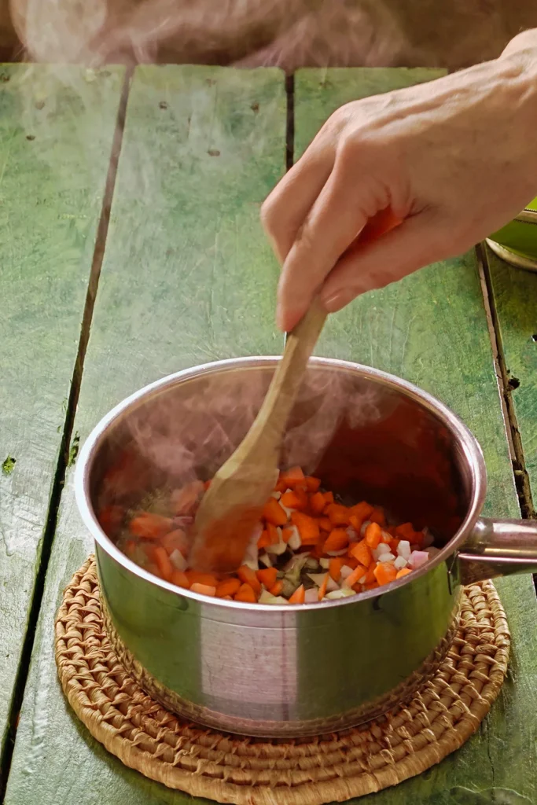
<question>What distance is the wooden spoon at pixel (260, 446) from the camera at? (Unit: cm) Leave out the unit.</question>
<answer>61</answer>
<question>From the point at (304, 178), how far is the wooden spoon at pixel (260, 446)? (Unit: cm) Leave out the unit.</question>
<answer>12</answer>
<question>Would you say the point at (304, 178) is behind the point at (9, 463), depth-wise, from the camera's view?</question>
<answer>no</answer>
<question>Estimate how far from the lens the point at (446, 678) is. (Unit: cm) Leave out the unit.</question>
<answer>59</answer>
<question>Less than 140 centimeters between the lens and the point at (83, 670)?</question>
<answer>yes</answer>
